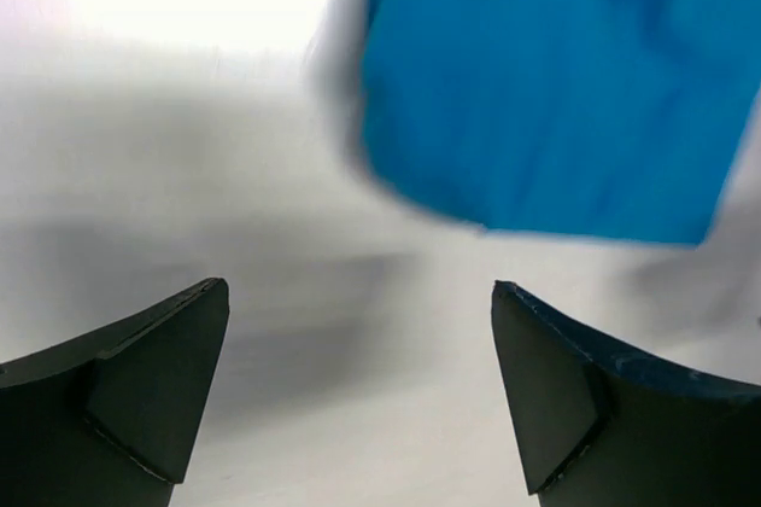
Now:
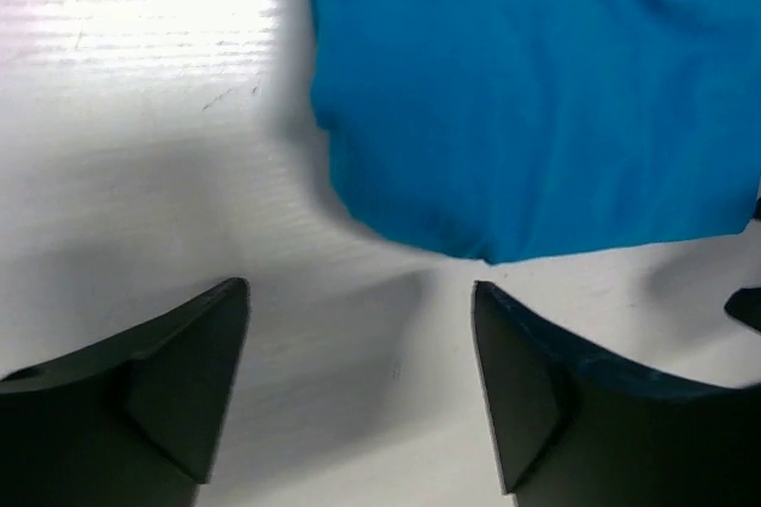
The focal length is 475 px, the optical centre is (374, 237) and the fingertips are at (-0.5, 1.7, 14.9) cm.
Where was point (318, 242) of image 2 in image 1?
[333, 196]
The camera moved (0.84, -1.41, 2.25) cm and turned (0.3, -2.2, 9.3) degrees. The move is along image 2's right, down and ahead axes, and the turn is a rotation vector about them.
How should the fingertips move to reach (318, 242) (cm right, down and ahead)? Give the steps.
Same point in image 1: (333, 196)
Lens distortion: small
With the camera's turn undone = (333, 196) rotated by (-0.3, 2.2, -9.3) degrees = (345, 204)
Disparity in y = 204 - 242 = -38 px
Pixels from centre = 204 - 237 = -33 px
Depth = (focal length * move down - pixels from centre * move ahead) / disparity = (475 * (-1.41) - (-33) * 2.25) / (-38) = (-669.75 - (-74.25)) / (-38) = -595.5 / (-38) = 15.7 cm
Right of the camera = (x - centre x) * depth / focal length = (318 - 374) * 15.7 / 475 = -1.9 cm
Down from the camera = (y - centre y) * depth / focal length = (242 - 237) * 15.7 / 475 = 0.2 cm
From the fingertips = (right, down, depth) - fingertips = (-1.9, 0.2, 15.7) - (-0.5, 1.7, 14.9) = (-1.4, -1.5, 0.8) cm
Between the fingers? no
